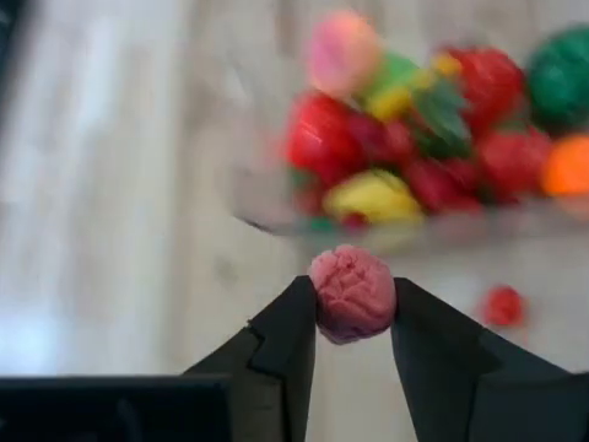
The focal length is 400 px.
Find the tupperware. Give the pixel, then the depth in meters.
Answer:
(287, 210), 0.309 meters

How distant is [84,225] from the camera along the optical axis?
357 millimetres

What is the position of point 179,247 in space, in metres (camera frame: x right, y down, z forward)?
(-0.092, 0.021, 0.324)

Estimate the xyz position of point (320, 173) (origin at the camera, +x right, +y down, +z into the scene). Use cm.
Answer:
(1.8, -3.2, 27.1)

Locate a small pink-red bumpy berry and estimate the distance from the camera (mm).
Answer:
(351,292), 95 mm

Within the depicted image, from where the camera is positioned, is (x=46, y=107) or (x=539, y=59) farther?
(x=46, y=107)

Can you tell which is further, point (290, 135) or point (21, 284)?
point (21, 284)

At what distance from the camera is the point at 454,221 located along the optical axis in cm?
24.2

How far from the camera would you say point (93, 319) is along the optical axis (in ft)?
1.06

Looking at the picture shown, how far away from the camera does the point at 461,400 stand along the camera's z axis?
62mm

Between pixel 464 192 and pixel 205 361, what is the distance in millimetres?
218

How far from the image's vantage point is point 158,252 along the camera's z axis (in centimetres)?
32.7

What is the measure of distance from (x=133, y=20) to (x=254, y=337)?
0.46 m

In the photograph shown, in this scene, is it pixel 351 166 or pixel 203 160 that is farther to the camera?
pixel 203 160

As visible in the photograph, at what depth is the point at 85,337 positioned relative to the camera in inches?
12.56

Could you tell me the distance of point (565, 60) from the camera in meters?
0.23

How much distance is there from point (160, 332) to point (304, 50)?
10.50 inches

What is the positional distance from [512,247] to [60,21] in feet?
1.71

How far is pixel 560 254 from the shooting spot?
0.805 feet
